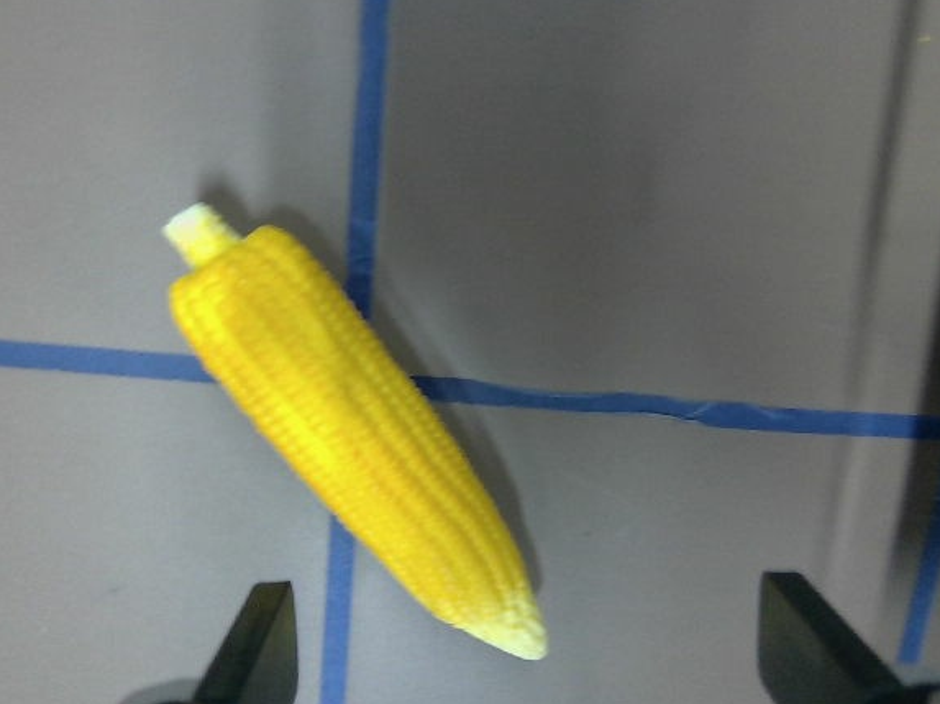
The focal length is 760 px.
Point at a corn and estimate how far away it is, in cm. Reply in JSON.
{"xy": [351, 432], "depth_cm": 25.3}
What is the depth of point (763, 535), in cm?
31.3
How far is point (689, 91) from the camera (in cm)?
27.5
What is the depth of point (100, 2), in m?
0.26
